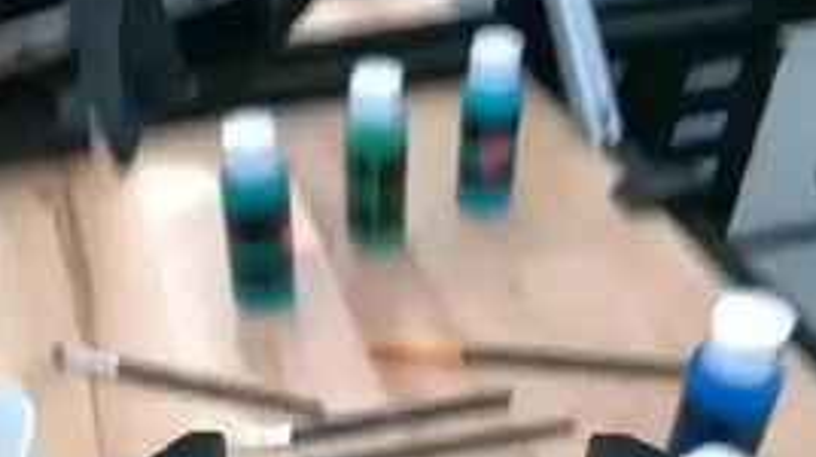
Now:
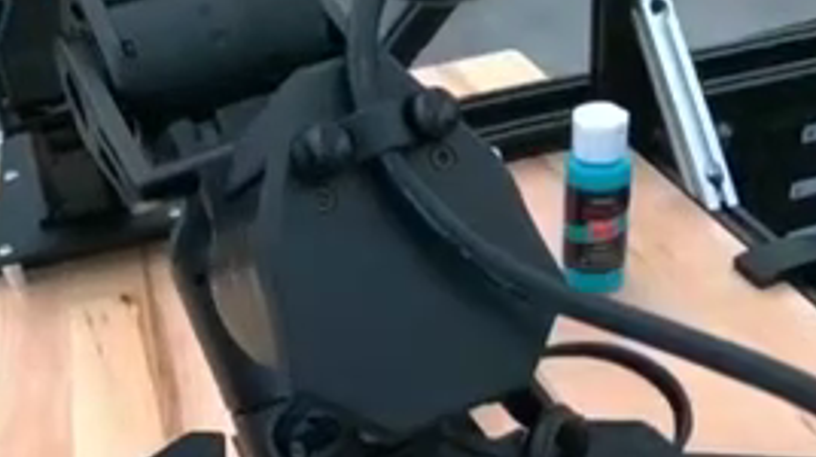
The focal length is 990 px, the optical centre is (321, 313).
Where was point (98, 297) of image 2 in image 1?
[16, 196]
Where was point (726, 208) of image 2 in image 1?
[609, 142]
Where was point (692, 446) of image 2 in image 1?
[555, 350]
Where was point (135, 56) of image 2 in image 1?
moved
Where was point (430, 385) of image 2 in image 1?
moved
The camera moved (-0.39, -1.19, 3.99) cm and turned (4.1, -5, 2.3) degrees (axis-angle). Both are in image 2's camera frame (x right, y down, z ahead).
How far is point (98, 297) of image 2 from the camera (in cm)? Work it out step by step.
Same point in image 1: (16, 196)
Lens distortion: small
Corrected for the turn = (16, 196) rotated by (-4.1, 5, -2.3) degrees = (107, 279)
Parallax in y = 279 - 297 = -18 px
Pixels from centre = 279 - 313 = -34 px
Depth = (focal length · move down - pixels from centre · move ahead) / parallax = (990 · (-1.19) - (-34) · 3.99) / (-18) = (-1178.1 - (-135.66)) / (-18) = -1042.44 / (-18) = 57.9 cm
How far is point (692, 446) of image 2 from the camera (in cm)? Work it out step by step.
Same point in image 1: (555, 350)
Lens distortion: small
Corrected for the turn = (555, 350) rotated by (-4.1, 5, -2.3) degrees = (653, 412)
Parallax in x = 653 - 692 = -39 px
Pixels from centre = 653 - 321 = 332 px
Depth = (focal length · move right - pixels from centre · move ahead) / parallax = (990 · (-0.39) - 332 · 3.99) / (-39) = (-386.1 - 1324.68) / (-39) = -1710.78 / (-39) = 43.9 cm
